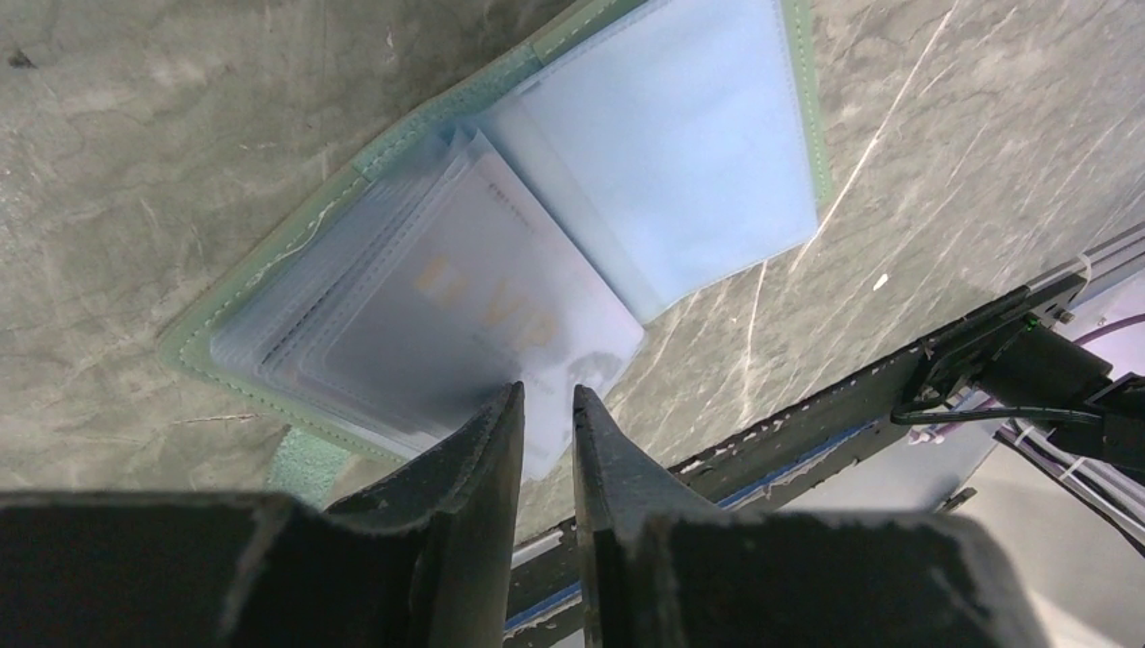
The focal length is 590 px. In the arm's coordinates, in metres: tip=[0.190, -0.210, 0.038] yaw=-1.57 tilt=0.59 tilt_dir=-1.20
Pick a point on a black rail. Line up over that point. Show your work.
Black rail: at (837, 420)
Going straight down, the gripper lands at: (531, 377)
Error right in the picture ≈ 0.233 m
Error up in the picture ≈ -0.176 m
Picture right, in the arm's axes = (cos(yaw), sin(yaw)) = (cos(-1.57), sin(-1.57)) = (0.001, -1.000)
Picture up, in the arm's axes = (-sin(yaw), cos(yaw)) = (1.000, 0.001)
Move = error right × picture right + error up × picture up = 0.233 × (0.001, -1.000) + (-0.176) × (1.000, 0.001) = (-0.176, -0.233) m
New position = tip + move = (0.190, -0.210) + (-0.176, -0.233) = (0.014, -0.443) m
Length of the move = √((-0.176)² + (-0.233)²) = 0.292 m
Lined up before the move (within 0.02 m)? 0.292 ≥ 0.02, so no
